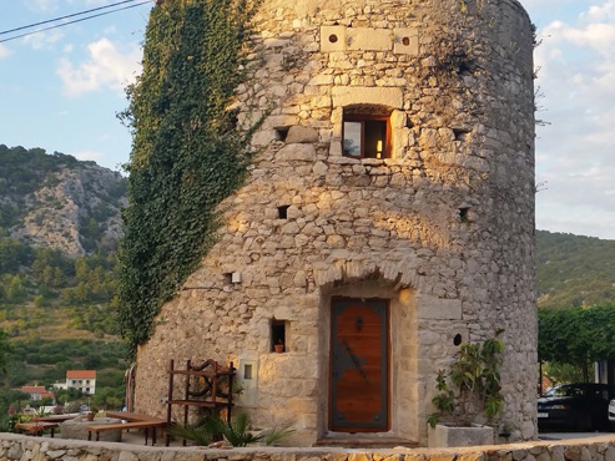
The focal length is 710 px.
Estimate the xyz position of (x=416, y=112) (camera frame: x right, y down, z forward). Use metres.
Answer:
(1.51, -1.64, 9.95)

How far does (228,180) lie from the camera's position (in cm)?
1008

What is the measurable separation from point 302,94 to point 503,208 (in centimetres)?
339

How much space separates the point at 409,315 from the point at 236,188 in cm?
297

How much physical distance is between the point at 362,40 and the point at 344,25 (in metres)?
0.32

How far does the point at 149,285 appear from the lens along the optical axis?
35.1ft

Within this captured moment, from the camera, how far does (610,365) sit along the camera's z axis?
2067 centimetres

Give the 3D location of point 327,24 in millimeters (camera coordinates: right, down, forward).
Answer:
(278, -2873, 9964)

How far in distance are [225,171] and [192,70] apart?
1757mm

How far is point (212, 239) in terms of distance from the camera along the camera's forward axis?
32.8ft

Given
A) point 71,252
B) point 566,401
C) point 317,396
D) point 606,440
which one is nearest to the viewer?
point 606,440

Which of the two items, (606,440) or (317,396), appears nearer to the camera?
(606,440)

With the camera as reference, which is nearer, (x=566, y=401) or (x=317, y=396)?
(x=317, y=396)

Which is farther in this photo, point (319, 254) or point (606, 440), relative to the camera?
point (319, 254)

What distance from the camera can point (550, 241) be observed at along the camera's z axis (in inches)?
2110

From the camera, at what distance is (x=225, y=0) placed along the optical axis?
10.6 metres

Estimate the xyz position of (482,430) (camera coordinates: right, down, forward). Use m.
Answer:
(2.20, 2.52, 8.93)

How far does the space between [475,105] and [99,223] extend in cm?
3145

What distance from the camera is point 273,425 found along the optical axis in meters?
9.17

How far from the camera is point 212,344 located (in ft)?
31.9

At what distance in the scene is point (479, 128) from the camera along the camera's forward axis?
10.3 metres

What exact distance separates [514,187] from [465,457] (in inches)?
214

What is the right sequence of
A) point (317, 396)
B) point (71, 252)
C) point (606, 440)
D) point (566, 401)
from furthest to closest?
point (71, 252) > point (566, 401) > point (317, 396) > point (606, 440)
